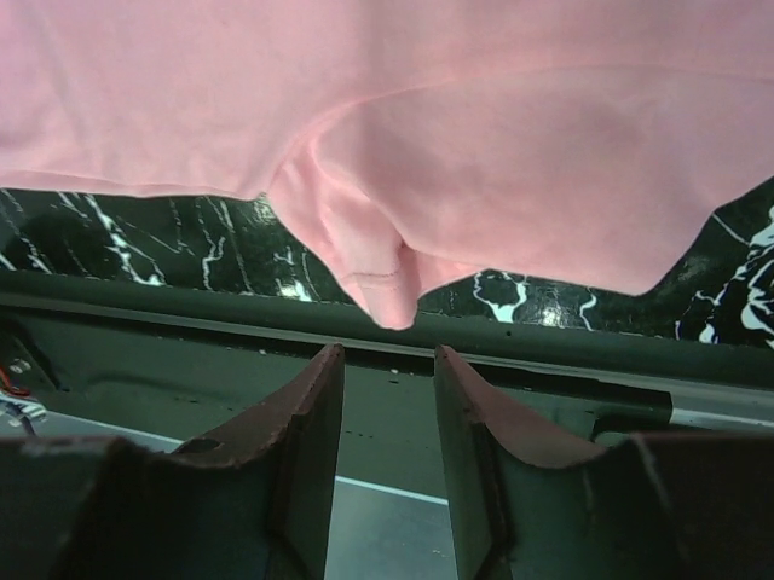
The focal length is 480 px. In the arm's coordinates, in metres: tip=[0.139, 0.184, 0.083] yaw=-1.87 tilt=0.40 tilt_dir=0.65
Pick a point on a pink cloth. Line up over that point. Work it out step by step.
Pink cloth: at (433, 141)
Spot straight below the gripper: (440, 246)
Offset right in the picture ~ -0.006 m
Offset up in the picture ~ 0.043 m
Picture right, in the arm's axes = (cos(yaw), sin(yaw)) = (cos(-1.87), sin(-1.87)) = (-0.295, -0.956)
Picture up, in the arm's axes = (-sin(yaw), cos(yaw)) = (0.956, -0.295)
Move = offset right * picture right + offset up * picture up = -0.006 * (-0.295, -0.956) + 0.043 * (0.956, -0.295) = (0.043, -0.007) m
New position = tip + move = (0.139, 0.184) + (0.043, -0.007) = (0.182, 0.177) m
Length of the move = sqrt(0.043**2 + (-0.007)**2) = 0.044 m
Already lined up (within 0.02 m)? 0.044 >= 0.02, so no
